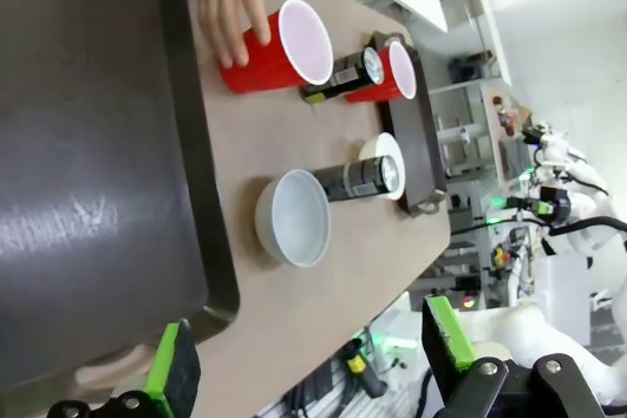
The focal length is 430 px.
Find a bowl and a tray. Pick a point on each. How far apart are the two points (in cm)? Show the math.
Bowl: at (293, 217), depth ≈ 50.8 cm
Tray: at (70, 232), depth ≈ 31.2 cm
Offset in the image plane ≈ 18.4 cm
Depth offset = 50.8 − 31.2 = 19.6 cm
Total distance = √(offset in the image plane² + depth offset²) = √(18.4² + 19.6²) = 26.9 cm
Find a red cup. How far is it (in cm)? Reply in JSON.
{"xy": [269, 64], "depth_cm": 43.7}
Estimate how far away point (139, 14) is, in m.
0.40
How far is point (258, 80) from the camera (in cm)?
46.2
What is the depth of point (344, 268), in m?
0.61
